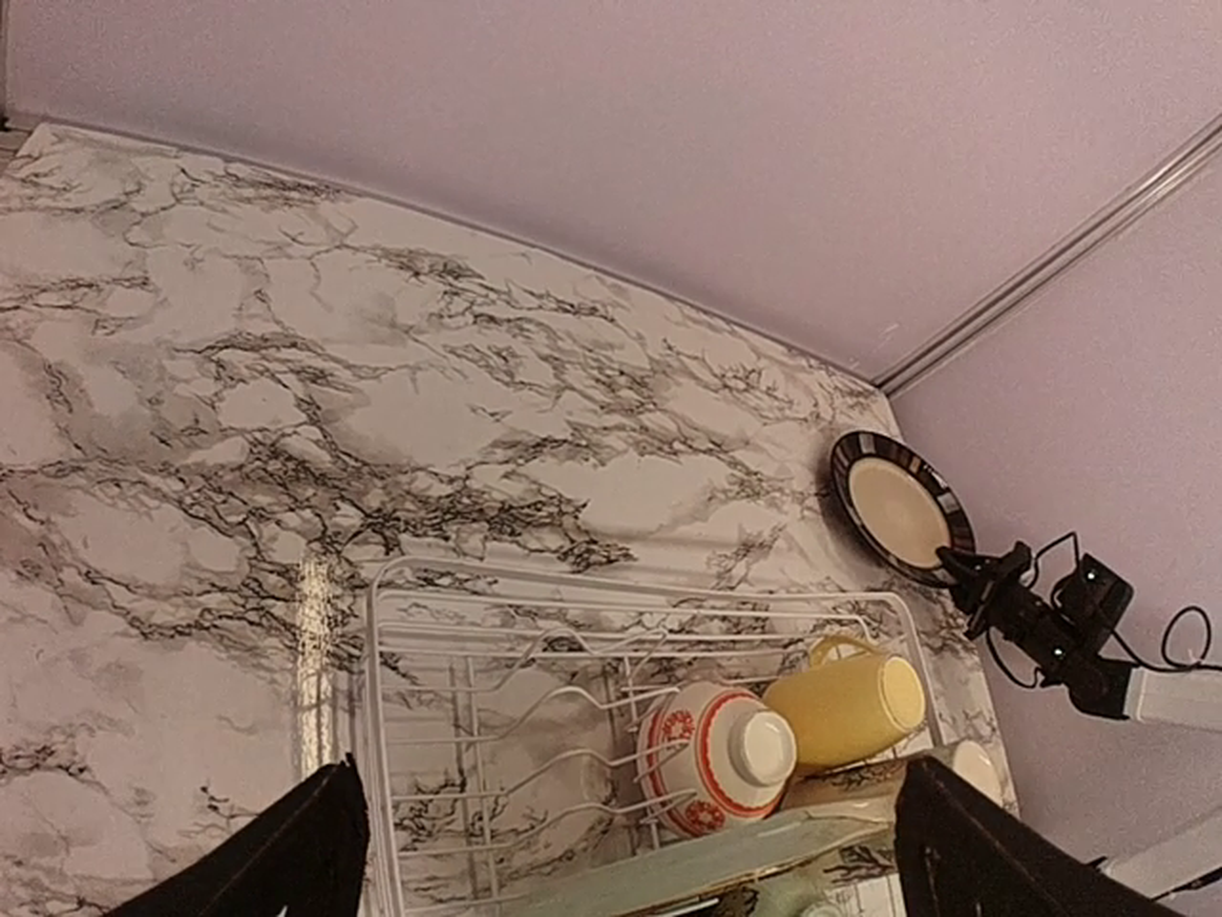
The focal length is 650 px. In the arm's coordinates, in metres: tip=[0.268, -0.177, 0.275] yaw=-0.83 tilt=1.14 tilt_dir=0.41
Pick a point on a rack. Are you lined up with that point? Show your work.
Rack: pixel (510, 679)
Spot straight below the gripper: (328, 822)
Gap right in the image ≈ 0.101 m
Gap up in the image ≈ 0.103 m
Image right, in the arm's axes = (cos(yaw), sin(yaw)) = (cos(-0.83), sin(-0.83)) = (0.675, -0.738)
Image up, in the arm's axes = (-sin(yaw), cos(yaw)) = (0.738, 0.675)
Move = gap right × image right + gap up × image up = 0.101 × (0.675, -0.738) + 0.103 × (0.738, 0.675) = (0.144, -0.005) m
Goal = tip + move = (0.268, -0.177) + (0.144, -0.005) = (0.412, -0.182) m
Length of the move = √(0.144² + (-0.005)²) = 0.144 m
Lined up (within 0.02 m)? 0.144 ≥ 0.02, so no
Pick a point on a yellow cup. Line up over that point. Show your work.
Yellow cup: pixel (846, 707)
Spot straight below the gripper: (328, 822)
Gap right in the image ≈ 0.292 m
Gap up in the image ≈ 0.082 m
Image right, in the arm's axes = (cos(yaw), sin(yaw)) = (cos(-0.83), sin(-0.83)) = (0.675, -0.738)
Image up, in the arm's axes = (-sin(yaw), cos(yaw)) = (0.738, 0.675)
Move = gap right × image right + gap up × image up = 0.292 × (0.675, -0.738) + 0.082 × (0.738, 0.675) = (0.258, -0.160) m
Goal = tip + move = (0.268, -0.177) + (0.258, -0.160) = (0.526, -0.337) m
Length of the move = √(0.258² + (-0.160)²) = 0.304 m
Lined up to begin with (within 0.02 m)? 0.304 ≥ 0.02, so no
